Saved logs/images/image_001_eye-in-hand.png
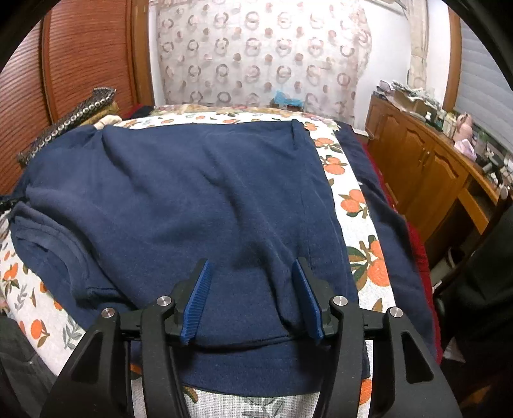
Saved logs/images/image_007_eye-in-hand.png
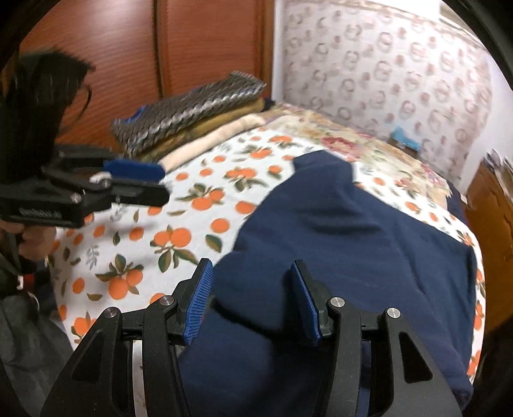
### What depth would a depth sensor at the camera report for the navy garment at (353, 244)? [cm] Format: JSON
{"result_cm": 13.7}

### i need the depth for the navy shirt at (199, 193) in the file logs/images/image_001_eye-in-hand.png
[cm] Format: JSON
{"result_cm": 16.9}

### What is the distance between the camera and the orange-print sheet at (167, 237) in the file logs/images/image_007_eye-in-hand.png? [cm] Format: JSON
{"result_cm": 19.9}

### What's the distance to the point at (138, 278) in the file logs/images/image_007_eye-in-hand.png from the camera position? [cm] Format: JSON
{"result_cm": 16.3}

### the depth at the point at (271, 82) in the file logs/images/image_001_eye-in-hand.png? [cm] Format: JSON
{"result_cm": 171.2}

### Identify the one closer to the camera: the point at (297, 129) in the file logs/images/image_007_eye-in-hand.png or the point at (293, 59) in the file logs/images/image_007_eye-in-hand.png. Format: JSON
{"result": "point at (297, 129) in the file logs/images/image_007_eye-in-hand.png"}

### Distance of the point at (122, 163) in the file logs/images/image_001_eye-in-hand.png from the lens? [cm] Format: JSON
{"result_cm": 20.4}

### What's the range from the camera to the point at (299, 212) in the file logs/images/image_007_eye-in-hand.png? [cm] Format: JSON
{"result_cm": 15.1}

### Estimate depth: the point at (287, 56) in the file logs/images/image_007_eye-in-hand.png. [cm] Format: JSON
{"result_cm": 165.0}

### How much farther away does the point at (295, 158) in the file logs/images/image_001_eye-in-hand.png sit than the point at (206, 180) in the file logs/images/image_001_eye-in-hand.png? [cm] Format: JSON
{"result_cm": 3.0}

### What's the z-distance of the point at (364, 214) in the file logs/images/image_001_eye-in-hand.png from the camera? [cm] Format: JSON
{"result_cm": 16.7}

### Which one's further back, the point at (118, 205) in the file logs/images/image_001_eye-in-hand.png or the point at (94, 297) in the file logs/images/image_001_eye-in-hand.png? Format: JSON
{"result": "point at (118, 205) in the file logs/images/image_001_eye-in-hand.png"}

